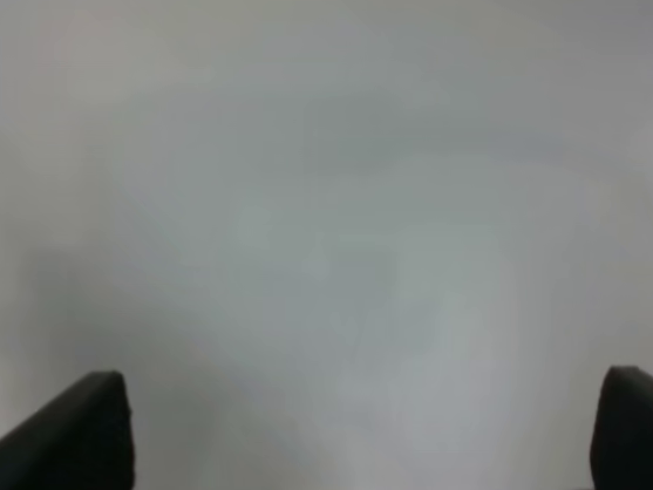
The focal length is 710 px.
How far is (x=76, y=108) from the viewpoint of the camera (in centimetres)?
20.8

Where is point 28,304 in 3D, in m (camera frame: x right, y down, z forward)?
(-0.098, 0.020, 0.239)

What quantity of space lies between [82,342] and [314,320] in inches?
3.14

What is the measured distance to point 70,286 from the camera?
23.5 centimetres

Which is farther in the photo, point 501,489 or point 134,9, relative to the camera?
point 501,489

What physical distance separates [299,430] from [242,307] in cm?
5.3

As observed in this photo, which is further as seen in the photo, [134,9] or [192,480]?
[192,480]

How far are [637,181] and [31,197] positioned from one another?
0.595 feet

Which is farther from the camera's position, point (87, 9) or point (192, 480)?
point (192, 480)

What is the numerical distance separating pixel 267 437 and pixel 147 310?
64 mm

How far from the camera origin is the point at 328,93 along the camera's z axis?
0.201 metres

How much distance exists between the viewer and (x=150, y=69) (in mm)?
201

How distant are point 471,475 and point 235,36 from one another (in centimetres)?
17.1

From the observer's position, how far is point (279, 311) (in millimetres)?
234

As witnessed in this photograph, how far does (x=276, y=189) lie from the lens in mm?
215

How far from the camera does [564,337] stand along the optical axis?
0.756ft

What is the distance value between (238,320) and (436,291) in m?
0.066

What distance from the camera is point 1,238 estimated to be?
0.229 meters

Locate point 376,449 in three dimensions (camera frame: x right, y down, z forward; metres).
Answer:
(0.018, 0.073, 0.256)

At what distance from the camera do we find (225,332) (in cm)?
23.9

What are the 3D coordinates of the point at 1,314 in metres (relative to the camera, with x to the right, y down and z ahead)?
(-0.108, 0.023, 0.242)
